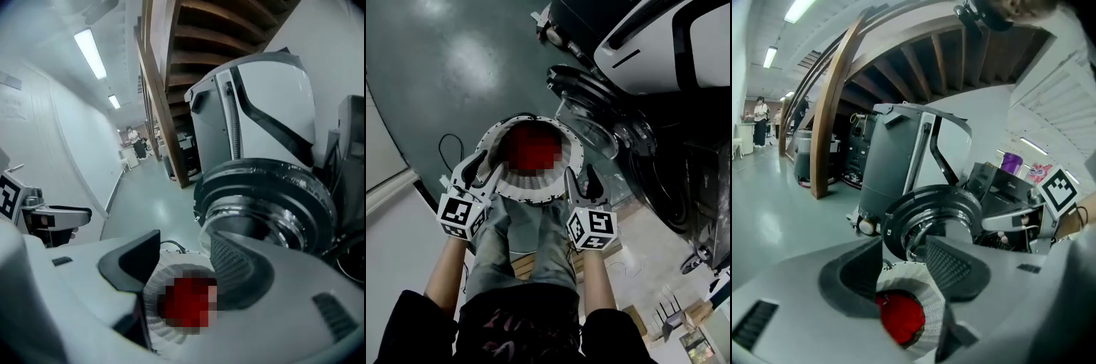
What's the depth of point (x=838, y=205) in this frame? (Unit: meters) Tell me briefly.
Approximately 0.993 metres.
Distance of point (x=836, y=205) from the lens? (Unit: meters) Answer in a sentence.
Point (x=836, y=205) sits about 0.985 metres away.
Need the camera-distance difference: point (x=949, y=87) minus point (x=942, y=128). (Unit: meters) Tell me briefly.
Estimated 0.833 metres.
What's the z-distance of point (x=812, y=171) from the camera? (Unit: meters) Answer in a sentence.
The camera is 0.856 metres from point (x=812, y=171).
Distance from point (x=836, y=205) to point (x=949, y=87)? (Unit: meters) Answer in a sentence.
My estimate is 2.296 metres.
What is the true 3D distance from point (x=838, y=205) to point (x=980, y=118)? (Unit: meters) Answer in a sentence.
That's roughly 2.328 metres.
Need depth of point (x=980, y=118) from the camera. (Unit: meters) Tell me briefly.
Around 1.504 metres.
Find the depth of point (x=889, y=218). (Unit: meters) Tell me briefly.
Depth: 0.419 metres.
